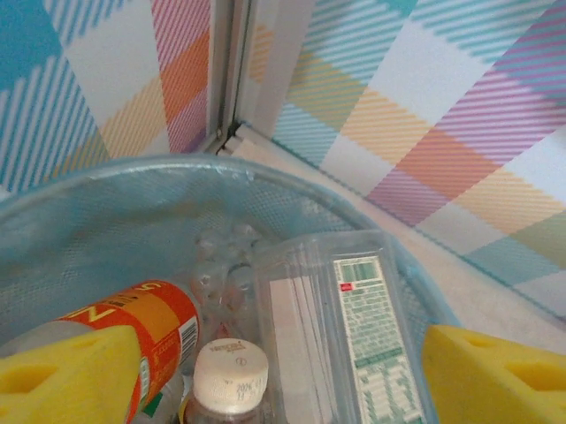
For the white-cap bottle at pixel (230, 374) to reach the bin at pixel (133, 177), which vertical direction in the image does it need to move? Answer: Up
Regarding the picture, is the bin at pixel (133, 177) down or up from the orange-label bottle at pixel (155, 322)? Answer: Up
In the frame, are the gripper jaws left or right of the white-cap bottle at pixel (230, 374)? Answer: Right
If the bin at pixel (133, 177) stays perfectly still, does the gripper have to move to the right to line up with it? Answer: No
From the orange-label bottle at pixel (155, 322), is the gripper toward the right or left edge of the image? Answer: Right
